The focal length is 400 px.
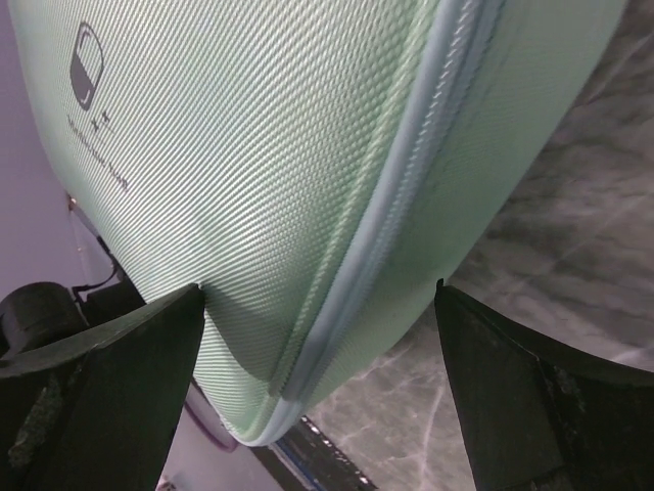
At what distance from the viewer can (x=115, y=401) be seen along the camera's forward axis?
89 mm

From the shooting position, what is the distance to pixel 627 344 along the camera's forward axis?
0.466 ft

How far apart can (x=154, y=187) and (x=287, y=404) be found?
0.286 ft

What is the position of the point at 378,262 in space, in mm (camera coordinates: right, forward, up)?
(11, 98, -5)

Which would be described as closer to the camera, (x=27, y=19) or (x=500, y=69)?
(x=500, y=69)

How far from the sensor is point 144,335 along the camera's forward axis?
0.102 m

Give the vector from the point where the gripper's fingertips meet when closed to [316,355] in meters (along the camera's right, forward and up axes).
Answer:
(0.000, -0.033, -0.014)

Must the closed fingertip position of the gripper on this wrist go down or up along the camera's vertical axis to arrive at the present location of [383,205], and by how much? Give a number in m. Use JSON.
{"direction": "up", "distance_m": 0.027}

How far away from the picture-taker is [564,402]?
6.6 centimetres

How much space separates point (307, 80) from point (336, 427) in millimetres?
267

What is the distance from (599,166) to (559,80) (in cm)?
4.3

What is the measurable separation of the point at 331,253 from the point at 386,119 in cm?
3.5

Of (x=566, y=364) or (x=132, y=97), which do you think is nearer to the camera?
(x=566, y=364)

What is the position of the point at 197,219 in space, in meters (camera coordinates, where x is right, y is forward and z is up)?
(-0.044, 0.129, 0.008)

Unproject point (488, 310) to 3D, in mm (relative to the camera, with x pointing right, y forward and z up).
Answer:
(43, 113, -19)

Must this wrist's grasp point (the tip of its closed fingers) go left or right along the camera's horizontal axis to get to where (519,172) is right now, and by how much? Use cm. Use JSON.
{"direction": "right", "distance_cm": 6.5}

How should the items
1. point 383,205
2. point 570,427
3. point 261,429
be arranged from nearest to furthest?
point 570,427
point 383,205
point 261,429

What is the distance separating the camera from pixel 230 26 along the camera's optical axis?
0.094 m

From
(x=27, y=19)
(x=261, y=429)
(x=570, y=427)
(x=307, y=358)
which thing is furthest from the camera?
(x=27, y=19)

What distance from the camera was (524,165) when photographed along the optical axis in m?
0.129

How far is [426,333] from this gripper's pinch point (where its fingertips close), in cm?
8.2

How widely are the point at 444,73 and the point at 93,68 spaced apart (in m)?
0.129

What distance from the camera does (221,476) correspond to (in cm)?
50.8

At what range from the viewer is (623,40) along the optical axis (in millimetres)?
118

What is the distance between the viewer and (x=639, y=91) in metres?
0.119

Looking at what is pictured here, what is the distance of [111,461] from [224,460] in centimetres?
45.6

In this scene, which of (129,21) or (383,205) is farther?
(129,21)
